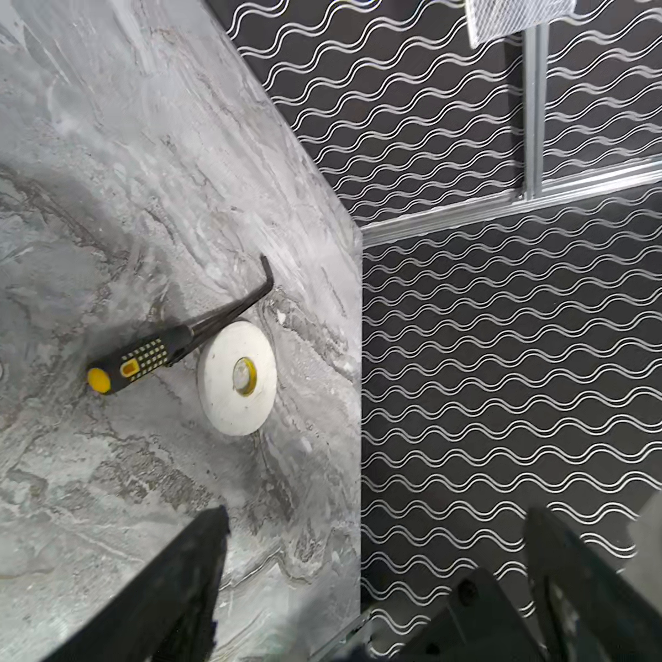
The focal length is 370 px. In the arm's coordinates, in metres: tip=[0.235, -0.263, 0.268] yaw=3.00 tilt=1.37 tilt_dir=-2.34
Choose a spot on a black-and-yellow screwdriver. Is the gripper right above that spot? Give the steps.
Black-and-yellow screwdriver: pixel (137, 361)
Going straight down, the gripper lands: left of the image
Error right in the image ≈ 0.098 m
Error up in the image ≈ 0.097 m
Image right, in the arm's axes = (cos(yaw), sin(yaw)) = (cos(3.00), sin(3.00)) = (-0.990, 0.141)
Image up, in the arm's axes = (-sin(yaw), cos(yaw)) = (-0.141, -0.990)
Move = error right * image right + error up * image up = 0.098 * (-0.990, 0.141) + 0.097 * (-0.141, -0.990) = (-0.111, -0.082) m
Goal = tip + move = (0.235, -0.263) + (-0.111, -0.082) = (0.124, -0.345) m
Distance to move = sqrt((-0.111)^2 + (-0.082)^2) = 0.138 m
Lined up (within 0.02 m)? 0.138 >= 0.02, so no
